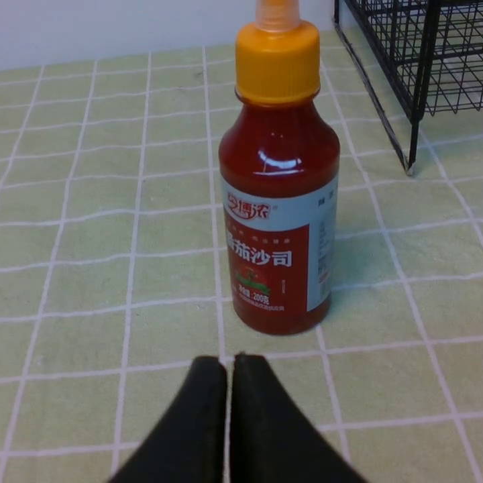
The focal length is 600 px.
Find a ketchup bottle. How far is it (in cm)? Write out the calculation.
Position in the image: (280, 149)
Opposite edges: (220, 167), (338, 167)
Apparent span = 338 - 220 = 118 px
Actual span ~ 4.7 cm
Depth = focal length * actual span / apparent span = 600 * 4.7 / 118 = 23.9 cm
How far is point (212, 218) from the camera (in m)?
0.37
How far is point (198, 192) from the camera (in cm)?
38.7
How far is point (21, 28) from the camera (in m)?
0.53
